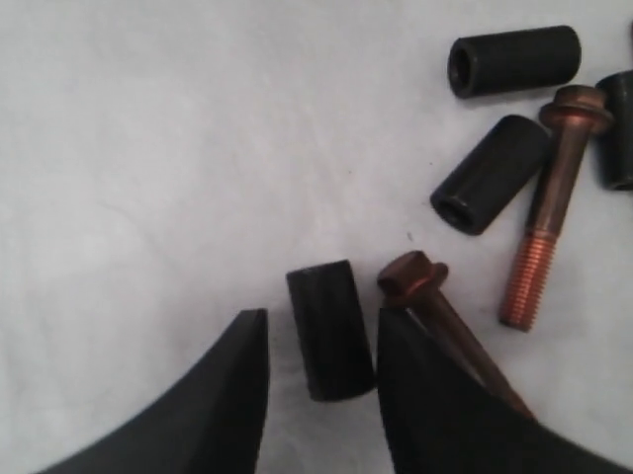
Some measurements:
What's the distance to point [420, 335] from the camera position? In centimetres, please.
10.0 cm

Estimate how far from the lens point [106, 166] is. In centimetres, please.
13.4 cm

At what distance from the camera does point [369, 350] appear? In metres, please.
0.125 m

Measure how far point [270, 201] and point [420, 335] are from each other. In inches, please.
2.3 in

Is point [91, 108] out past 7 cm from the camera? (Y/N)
Y

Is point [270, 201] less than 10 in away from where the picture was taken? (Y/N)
Y

